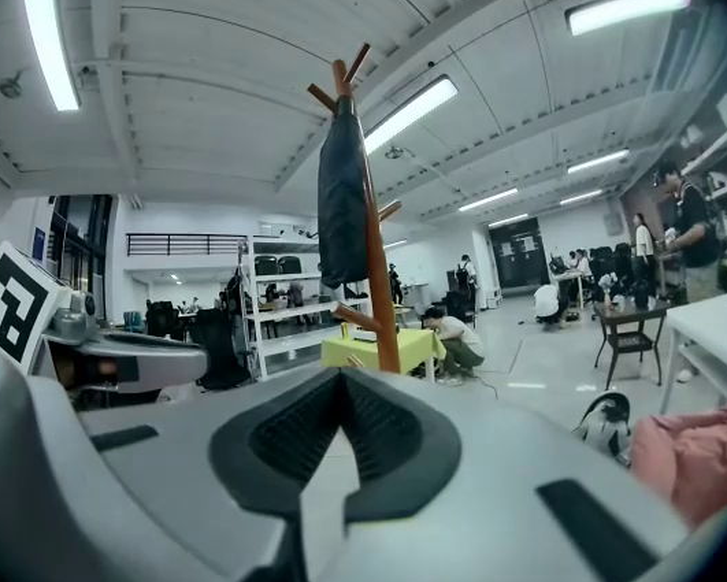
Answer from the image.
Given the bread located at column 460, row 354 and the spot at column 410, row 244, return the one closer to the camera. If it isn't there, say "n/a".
n/a
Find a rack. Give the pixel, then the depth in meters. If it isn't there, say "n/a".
column 379, row 296, 0.28 metres
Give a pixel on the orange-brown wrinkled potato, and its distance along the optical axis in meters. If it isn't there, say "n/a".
n/a
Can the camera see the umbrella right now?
yep
